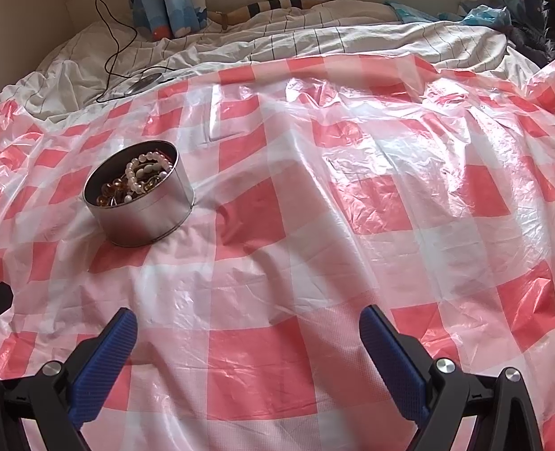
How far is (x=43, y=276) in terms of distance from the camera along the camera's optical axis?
0.19 meters

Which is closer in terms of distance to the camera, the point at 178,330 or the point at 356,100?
the point at 178,330

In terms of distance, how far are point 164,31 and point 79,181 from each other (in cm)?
68.5

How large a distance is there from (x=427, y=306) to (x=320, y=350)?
7.4cm

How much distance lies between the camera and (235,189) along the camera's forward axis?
0.755ft

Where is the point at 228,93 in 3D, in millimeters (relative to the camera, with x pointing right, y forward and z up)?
(-71, 381, 202)

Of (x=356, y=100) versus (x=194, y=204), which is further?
(x=356, y=100)

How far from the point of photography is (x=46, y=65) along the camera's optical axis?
49.2cm

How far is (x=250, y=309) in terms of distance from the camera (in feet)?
0.51

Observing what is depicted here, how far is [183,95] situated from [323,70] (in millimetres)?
225

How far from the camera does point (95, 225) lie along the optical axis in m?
0.23

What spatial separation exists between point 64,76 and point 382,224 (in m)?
0.81

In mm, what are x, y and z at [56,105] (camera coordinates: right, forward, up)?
(-572, 501, 331)

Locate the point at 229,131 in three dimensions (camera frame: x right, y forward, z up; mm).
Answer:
(-55, 312, 113)

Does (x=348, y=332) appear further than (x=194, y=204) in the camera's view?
No

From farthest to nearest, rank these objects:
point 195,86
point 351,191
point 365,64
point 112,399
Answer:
point 195,86
point 365,64
point 351,191
point 112,399

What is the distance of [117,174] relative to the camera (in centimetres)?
24.5

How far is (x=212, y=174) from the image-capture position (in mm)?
265

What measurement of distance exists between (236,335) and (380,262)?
0.10 metres

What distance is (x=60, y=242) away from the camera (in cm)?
21.4

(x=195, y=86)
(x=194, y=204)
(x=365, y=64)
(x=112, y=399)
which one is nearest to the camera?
(x=112, y=399)

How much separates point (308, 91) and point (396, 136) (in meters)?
0.16

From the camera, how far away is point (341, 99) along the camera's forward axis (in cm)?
34.7
